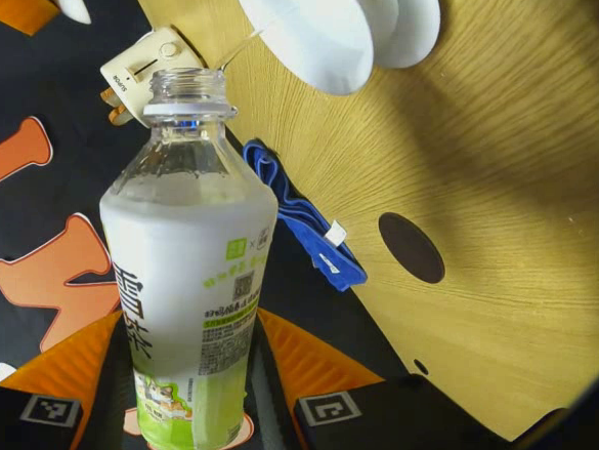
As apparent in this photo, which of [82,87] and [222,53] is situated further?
[82,87]

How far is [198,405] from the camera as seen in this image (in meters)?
0.11

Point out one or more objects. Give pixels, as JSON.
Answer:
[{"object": "open white teacup", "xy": [313, 7]}, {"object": "water bottle", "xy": [190, 264]}]

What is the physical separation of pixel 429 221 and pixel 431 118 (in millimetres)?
112

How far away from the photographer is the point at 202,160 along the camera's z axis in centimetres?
8.9

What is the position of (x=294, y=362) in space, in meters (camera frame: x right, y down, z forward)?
(0.002, 0.054, 0.107)

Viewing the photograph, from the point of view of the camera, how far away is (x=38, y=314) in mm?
528

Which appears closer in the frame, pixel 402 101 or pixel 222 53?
pixel 402 101

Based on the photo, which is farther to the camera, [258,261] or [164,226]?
[258,261]

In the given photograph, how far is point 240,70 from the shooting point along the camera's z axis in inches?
14.26

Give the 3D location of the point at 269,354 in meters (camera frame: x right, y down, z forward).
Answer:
(-0.007, 0.053, 0.111)

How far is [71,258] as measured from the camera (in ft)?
1.80

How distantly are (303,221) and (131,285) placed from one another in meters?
0.43

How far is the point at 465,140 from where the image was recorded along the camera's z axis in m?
0.16

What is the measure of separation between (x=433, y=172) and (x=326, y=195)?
8.41 inches

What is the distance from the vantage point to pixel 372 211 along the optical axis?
0.34 m

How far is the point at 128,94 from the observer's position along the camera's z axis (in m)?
0.43

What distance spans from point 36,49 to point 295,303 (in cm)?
83.4
